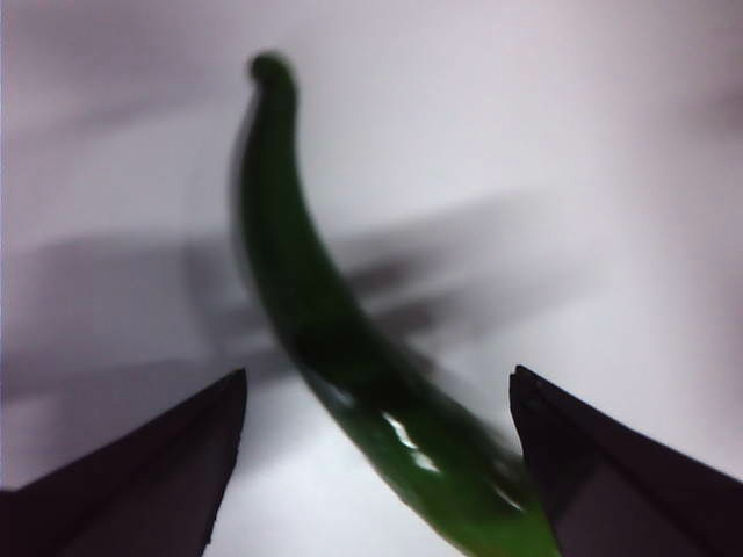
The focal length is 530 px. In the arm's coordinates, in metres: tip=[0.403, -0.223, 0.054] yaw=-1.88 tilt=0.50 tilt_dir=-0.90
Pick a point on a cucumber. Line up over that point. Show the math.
Cucumber: pixel (348, 370)
Where the gripper would land: (373, 382)
Gap right in the picture: about -0.006 m
Gap up in the picture: about 0.003 m
Picture right, in the arm's axes = (cos(yaw), sin(yaw)) = (cos(-1.88), sin(-1.88)) = (-0.304, -0.953)
Picture up, in the arm's axes = (-sin(yaw), cos(yaw)) = (0.953, -0.304)
Move = gap right * picture right + gap up * picture up = -0.006 * (-0.304, -0.953) + 0.003 * (0.953, -0.304) = (0.005, 0.005) m
Goal = tip + move = (0.403, -0.223) + (0.005, 0.005) = (0.408, -0.218) m
Length of the move = sqrt(0.005^2 + 0.005^2) = 0.007 m
Already lined up (within 0.02 m)? 0.007 < 0.02, so yes
